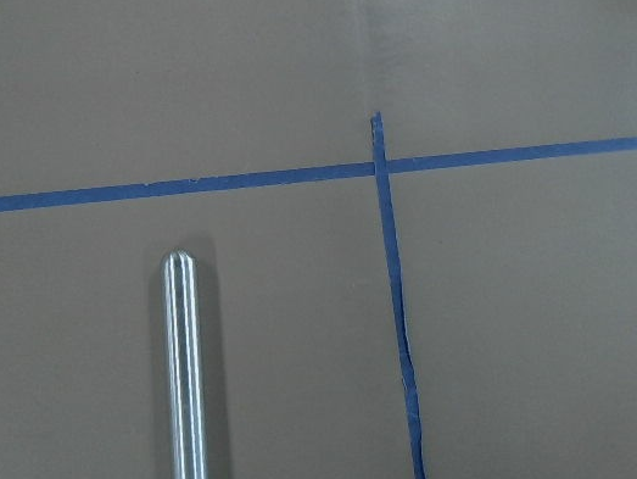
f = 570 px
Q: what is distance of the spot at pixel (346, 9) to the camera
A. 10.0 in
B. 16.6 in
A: B. 16.6 in
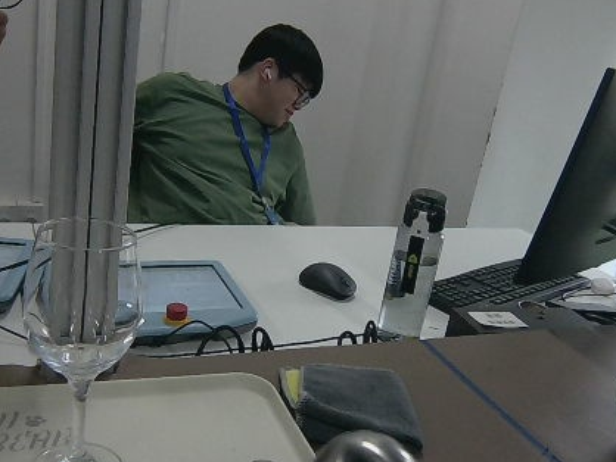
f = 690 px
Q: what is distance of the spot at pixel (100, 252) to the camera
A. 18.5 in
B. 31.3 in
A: A. 18.5 in
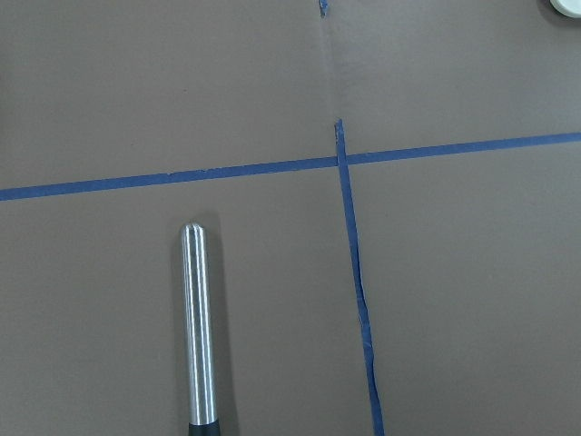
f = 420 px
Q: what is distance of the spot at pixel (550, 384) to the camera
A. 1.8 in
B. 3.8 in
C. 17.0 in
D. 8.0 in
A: C. 17.0 in
